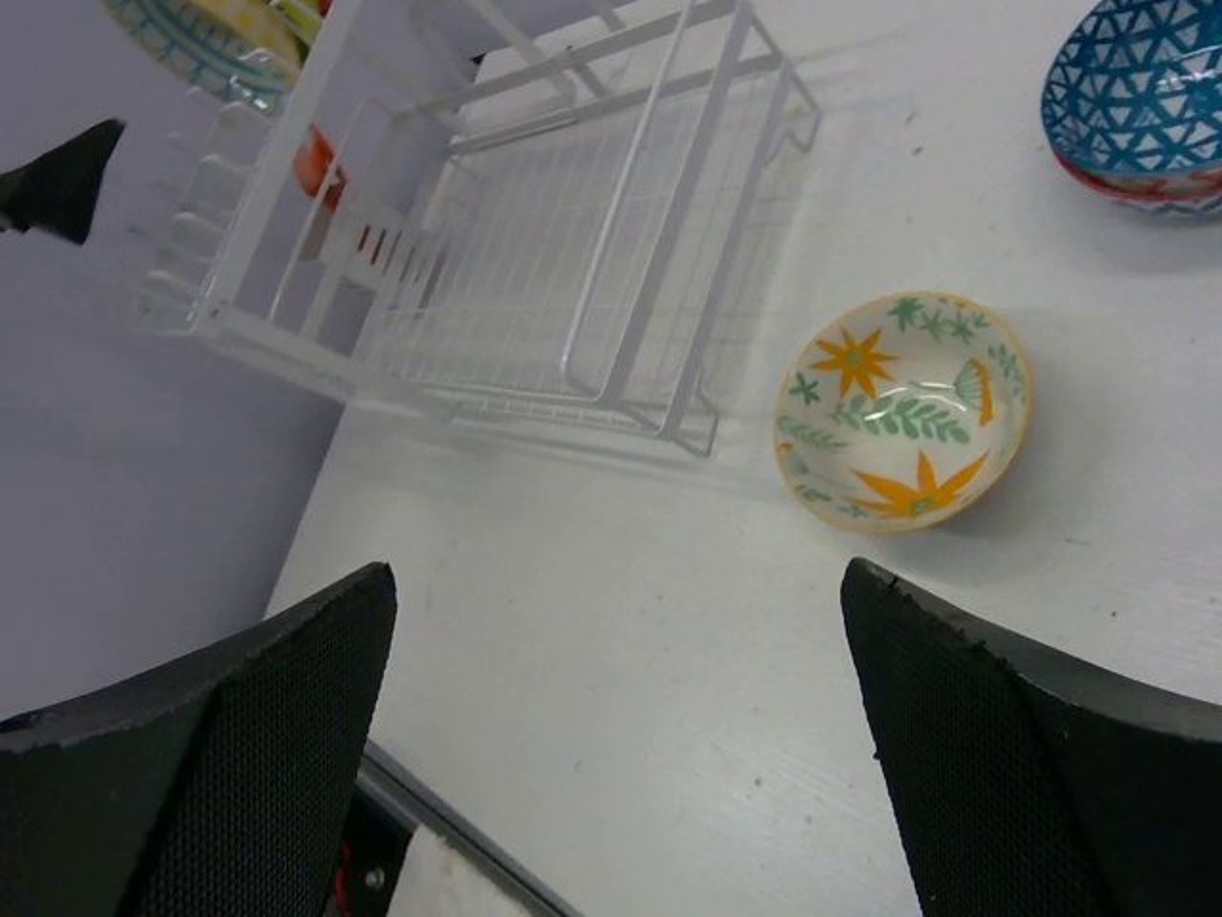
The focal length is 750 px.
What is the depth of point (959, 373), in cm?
37.2
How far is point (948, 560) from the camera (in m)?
0.365
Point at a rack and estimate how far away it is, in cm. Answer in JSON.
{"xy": [554, 281], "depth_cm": 63.0}
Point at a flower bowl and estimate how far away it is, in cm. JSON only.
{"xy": [902, 415], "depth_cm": 39.3}
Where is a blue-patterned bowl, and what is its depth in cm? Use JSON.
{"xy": [1131, 106], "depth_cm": 34.6}
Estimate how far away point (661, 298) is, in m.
0.547
